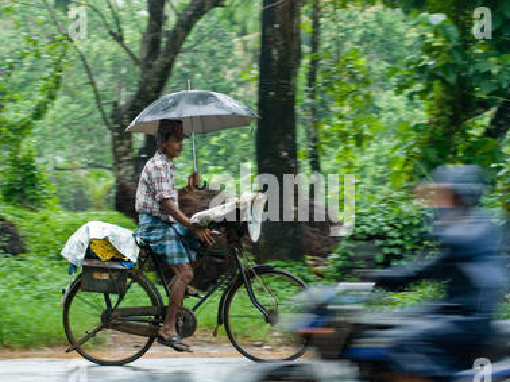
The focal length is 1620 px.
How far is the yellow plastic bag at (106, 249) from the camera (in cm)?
1324.2
